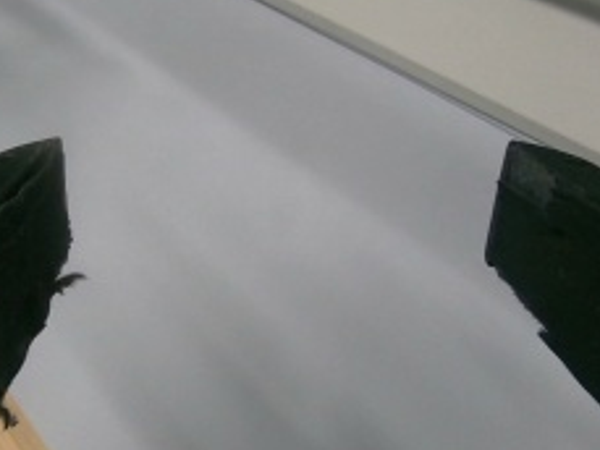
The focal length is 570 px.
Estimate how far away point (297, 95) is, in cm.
28.9
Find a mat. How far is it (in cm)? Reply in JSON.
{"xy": [192, 176], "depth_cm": 26.0}
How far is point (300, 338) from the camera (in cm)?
20.7
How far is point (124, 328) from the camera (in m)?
0.21
